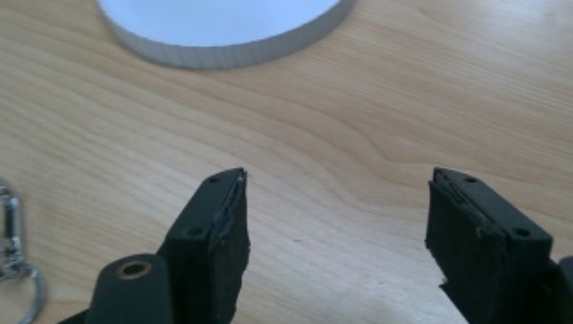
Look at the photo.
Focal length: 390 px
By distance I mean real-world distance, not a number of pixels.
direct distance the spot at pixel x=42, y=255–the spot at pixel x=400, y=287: 14.8 cm
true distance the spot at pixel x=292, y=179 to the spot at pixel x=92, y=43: 15.6 cm
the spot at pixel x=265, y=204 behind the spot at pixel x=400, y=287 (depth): 2.4 cm
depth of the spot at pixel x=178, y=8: 23.1 cm
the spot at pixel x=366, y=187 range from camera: 17.1 cm
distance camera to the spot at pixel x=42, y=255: 16.7 cm
